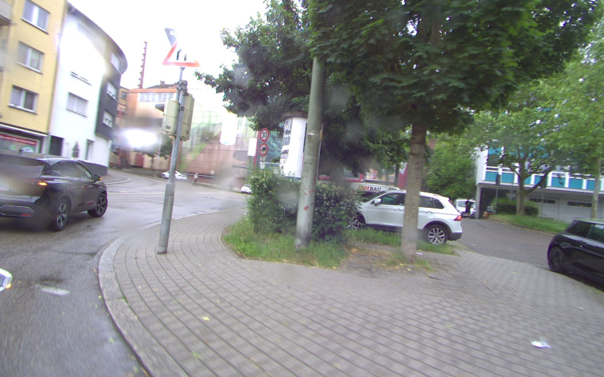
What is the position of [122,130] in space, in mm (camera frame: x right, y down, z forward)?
(-38260, -13649, 65749)

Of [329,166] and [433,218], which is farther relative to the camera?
[329,166]

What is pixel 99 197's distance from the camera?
30.2 feet

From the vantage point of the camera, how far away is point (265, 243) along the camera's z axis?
6881 millimetres

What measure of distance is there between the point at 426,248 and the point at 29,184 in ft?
30.1

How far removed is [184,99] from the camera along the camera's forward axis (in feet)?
19.0

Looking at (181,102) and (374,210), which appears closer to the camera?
(181,102)

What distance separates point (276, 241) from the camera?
22.6 feet

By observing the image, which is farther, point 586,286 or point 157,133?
point 157,133

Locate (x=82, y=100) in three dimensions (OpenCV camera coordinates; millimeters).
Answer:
(-19368, -8152, 27265)

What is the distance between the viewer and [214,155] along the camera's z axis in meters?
58.4

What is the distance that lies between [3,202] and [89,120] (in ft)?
88.8

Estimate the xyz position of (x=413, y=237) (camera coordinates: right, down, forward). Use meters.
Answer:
(2.17, 0.77, 6.09)

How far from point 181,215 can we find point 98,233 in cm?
509

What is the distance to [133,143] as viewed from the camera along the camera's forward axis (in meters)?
54.5

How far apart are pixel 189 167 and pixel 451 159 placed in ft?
150

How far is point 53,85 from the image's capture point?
2383cm

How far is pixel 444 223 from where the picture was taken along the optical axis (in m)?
9.78

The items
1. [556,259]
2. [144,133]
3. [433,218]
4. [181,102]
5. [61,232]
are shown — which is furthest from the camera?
[144,133]

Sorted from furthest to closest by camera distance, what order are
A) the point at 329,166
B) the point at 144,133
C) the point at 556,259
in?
the point at 144,133, the point at 329,166, the point at 556,259

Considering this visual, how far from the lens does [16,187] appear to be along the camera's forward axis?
5.87m

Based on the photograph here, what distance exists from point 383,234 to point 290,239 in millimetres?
3670

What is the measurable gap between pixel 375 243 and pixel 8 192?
8.23 m
